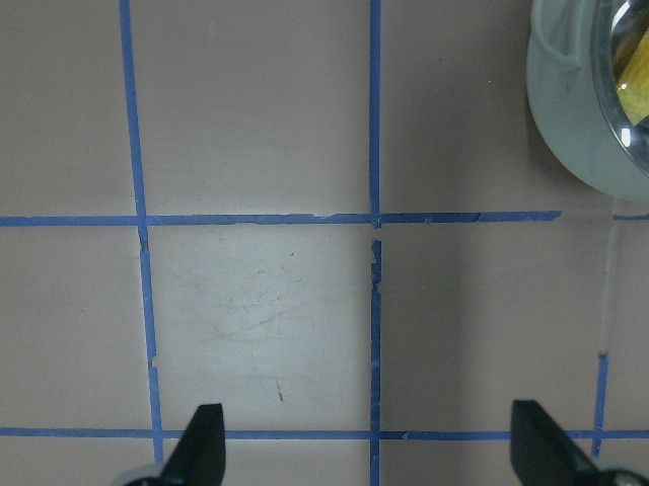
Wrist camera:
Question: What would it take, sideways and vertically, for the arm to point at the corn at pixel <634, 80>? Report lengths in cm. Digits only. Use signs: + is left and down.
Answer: [-23.1, -16.4]

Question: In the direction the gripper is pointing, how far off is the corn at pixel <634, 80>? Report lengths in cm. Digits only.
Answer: 23.5

